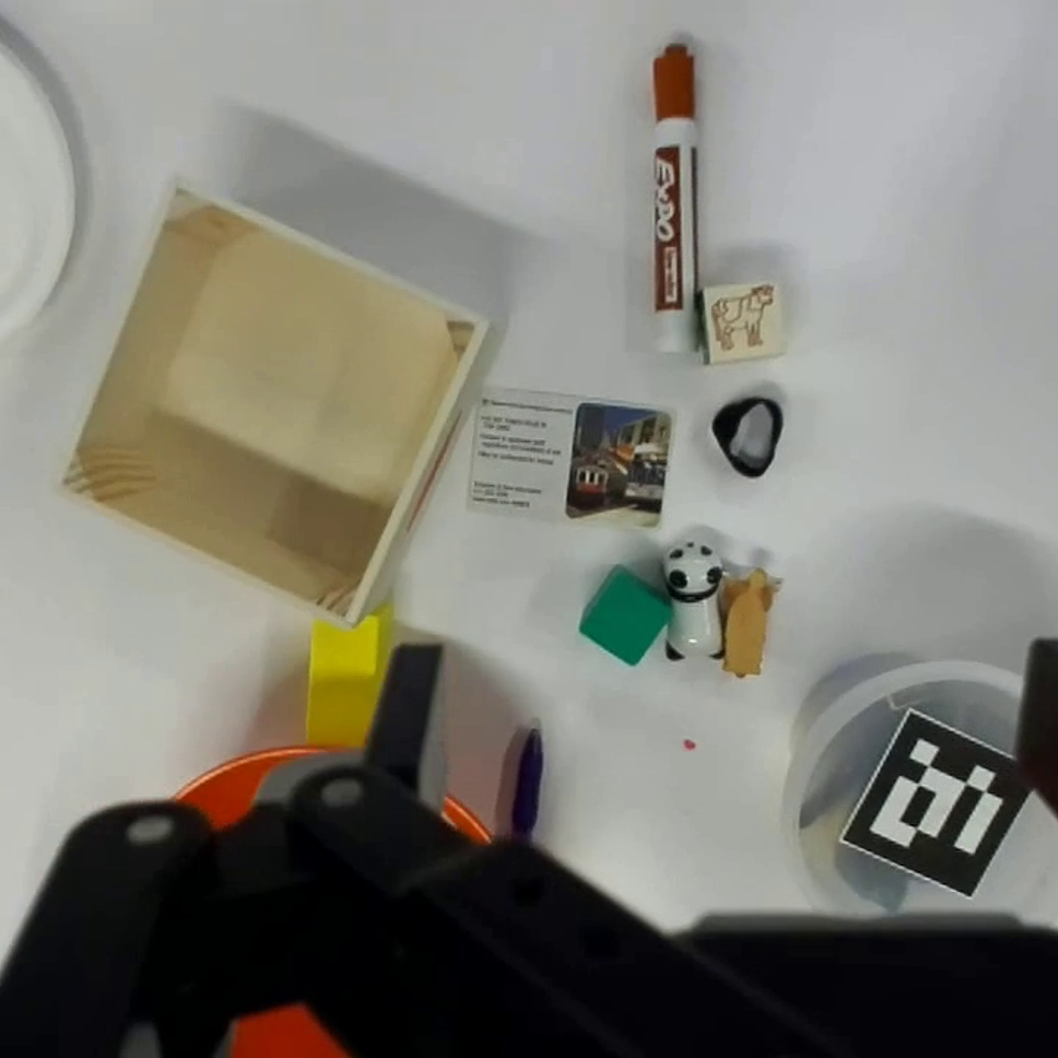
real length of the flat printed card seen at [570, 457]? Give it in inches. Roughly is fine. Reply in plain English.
The length of the flat printed card seen at [570, 457] is about 3 in.

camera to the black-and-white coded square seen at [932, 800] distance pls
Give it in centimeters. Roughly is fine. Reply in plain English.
Along the camera's viewing axis, the black-and-white coded square seen at [932, 800] is 41 cm out.

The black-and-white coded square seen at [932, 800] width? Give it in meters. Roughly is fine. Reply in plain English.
The estimated width of the black-and-white coded square seen at [932, 800] is 0.06 m.

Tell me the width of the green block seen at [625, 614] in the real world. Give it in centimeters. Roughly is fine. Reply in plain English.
To fit around the green block seen at [625, 614], the fingers should spread 3 cm.

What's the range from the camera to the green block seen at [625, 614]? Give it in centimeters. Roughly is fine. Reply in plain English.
Relative to the camera, the green block seen at [625, 614] sits at a depth of 46 cm.

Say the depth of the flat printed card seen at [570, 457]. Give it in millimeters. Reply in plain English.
The camera sees the flat printed card seen at [570, 457] at a depth of 475 mm.

